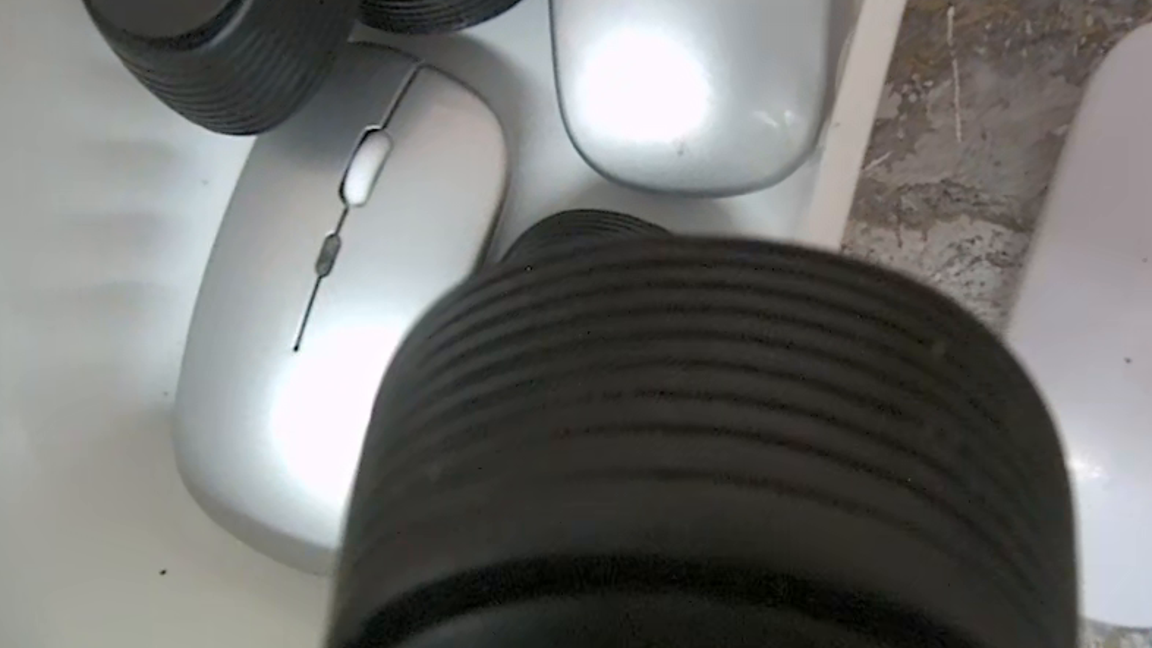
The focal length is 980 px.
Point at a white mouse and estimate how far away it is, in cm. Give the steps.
Pixel: (373, 185)
Opposite edges: (210, 513), (432, 68)
Apparent size = √((432 - 210)² + (513 - 68)²) = 497 px
Physical size ≈ 10.8 cm
Depth = focal length · physical size / apparent size = 980 · 10.8 / 497 = 21.3 cm
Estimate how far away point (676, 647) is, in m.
0.06
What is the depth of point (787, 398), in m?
0.07
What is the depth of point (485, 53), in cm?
22.2
